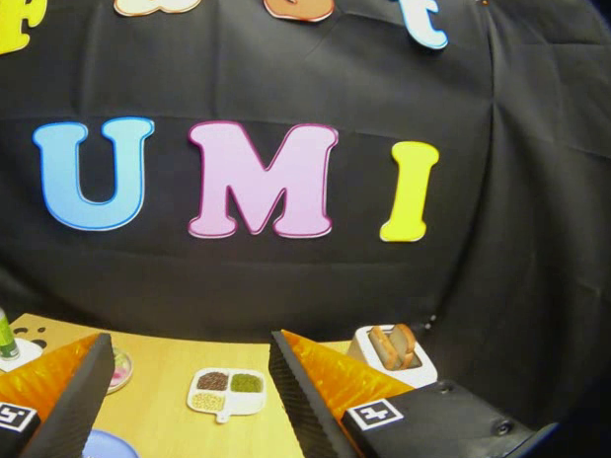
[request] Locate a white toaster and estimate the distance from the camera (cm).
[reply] (392, 352), 51.6 cm
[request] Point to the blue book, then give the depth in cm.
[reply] not in this picture
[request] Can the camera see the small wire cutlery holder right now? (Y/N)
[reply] N
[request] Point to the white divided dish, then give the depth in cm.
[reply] (228, 392), 59.6 cm
